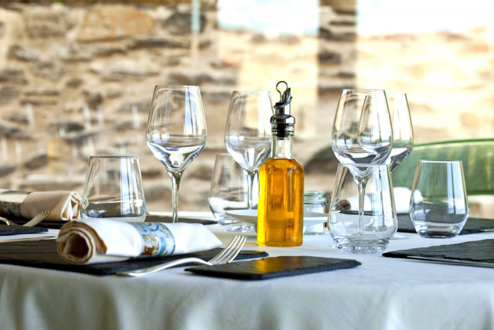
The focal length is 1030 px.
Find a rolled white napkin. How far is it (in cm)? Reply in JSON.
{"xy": [129, 241], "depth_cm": 128.6}
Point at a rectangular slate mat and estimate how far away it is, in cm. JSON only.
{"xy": [274, 267], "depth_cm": 127.4}
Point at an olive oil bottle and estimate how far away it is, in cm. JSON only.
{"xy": [281, 183], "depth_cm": 152.3}
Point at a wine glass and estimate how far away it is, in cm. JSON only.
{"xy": [362, 134], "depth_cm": 160.6}
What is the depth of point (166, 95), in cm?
160.0
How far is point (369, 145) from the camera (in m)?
1.61
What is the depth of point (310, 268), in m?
1.28
